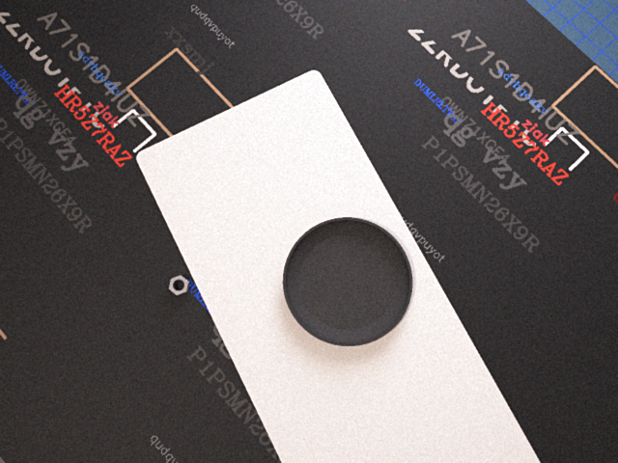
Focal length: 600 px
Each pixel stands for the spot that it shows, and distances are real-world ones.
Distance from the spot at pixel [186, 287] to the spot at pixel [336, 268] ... 16 centimeters
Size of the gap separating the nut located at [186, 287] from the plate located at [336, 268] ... 10 centimeters
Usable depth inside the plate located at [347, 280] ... 1 centimeter
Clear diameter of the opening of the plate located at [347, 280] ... 13 centimeters
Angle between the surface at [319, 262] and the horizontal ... 0 deg
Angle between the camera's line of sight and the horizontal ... 78 deg
